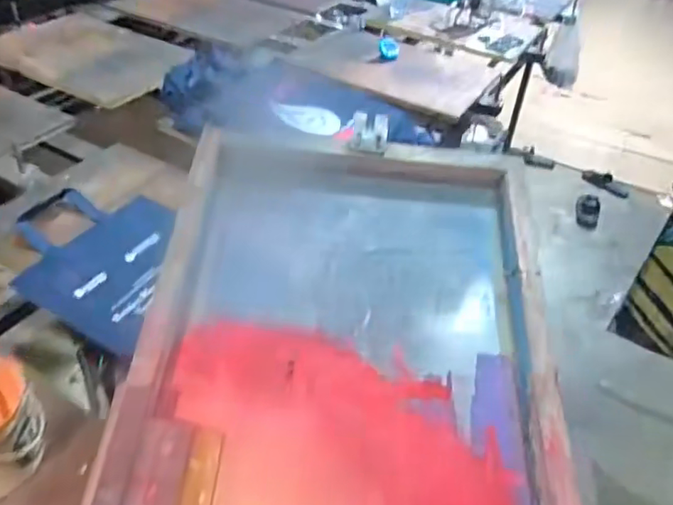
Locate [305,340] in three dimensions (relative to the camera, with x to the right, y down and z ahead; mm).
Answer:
(-36, 99, 641)

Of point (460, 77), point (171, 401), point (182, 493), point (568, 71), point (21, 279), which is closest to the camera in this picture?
point (182, 493)

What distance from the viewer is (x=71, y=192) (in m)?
1.12

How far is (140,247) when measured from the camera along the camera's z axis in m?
1.03

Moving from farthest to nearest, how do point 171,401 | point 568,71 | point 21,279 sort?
1. point 568,71
2. point 21,279
3. point 171,401

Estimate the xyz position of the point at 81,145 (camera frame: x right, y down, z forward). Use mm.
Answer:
(-660, -278, 1424)

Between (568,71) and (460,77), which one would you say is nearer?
(460,77)

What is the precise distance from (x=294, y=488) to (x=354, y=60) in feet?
4.96

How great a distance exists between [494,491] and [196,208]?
476 mm

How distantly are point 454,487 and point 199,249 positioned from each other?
15.28 inches

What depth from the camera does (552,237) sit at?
2708 mm

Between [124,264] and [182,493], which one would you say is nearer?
[182,493]

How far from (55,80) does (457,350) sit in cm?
162.4

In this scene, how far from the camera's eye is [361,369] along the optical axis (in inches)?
25.01

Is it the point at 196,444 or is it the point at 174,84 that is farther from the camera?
the point at 174,84

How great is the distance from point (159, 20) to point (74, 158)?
1.16 meters

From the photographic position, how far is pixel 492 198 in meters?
0.78

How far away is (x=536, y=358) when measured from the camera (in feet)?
2.01

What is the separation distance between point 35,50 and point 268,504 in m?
1.80

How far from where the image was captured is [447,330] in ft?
2.18

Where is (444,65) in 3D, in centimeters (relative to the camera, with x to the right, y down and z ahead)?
(36.9, -63.9, 186.3)

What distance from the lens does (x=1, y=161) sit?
1253 mm

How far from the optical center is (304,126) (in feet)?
4.43
